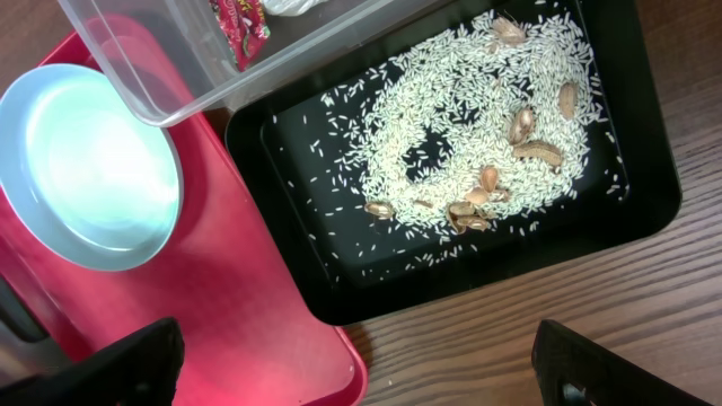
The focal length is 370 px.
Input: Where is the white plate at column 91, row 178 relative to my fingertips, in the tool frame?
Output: 25.0 centimetres to the left, then 5.0 centimetres down, then 24.4 centimetres forward
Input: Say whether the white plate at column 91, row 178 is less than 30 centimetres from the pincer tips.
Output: no
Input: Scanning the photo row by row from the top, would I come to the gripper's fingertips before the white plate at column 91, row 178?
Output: no
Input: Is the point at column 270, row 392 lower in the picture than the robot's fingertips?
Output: yes
